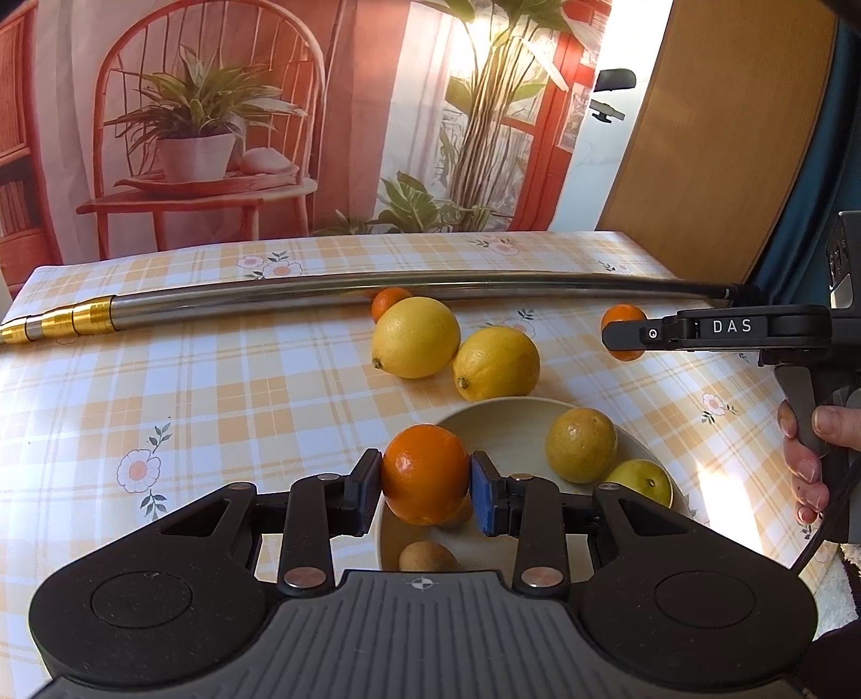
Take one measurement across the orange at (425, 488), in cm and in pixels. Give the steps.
True span ≈ 3.8 cm
Edges: (425, 424), (425, 525)
Span in the image = 525 − 424 = 101 px
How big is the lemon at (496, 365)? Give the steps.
True span ≈ 4.7 cm
Edges: (492, 326), (500, 396)
Span in the image = √((500 − 492)² + (396 − 326)²) = 70 px
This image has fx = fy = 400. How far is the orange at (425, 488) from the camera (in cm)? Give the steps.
Distance from the camera = focal length × true span ÷ span in the image = 400 × 3.8 ÷ 101 = 15.0 cm
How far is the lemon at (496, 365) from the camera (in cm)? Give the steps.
Distance from the camera = focal length × true span ÷ span in the image = 400 × 4.7 ÷ 70 = 26.9 cm
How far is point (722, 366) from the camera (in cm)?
38.7
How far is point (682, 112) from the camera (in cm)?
47.6
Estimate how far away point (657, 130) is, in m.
0.522
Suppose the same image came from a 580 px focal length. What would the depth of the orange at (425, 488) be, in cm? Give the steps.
Distance from the camera = focal length × true span ÷ span in the image = 580 × 3.8 ÷ 101 = 21.8 cm
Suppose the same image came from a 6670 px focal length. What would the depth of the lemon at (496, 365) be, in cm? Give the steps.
Distance from the camera = focal length × true span ÷ span in the image = 6670 × 4.7 ÷ 70 = 447.8 cm
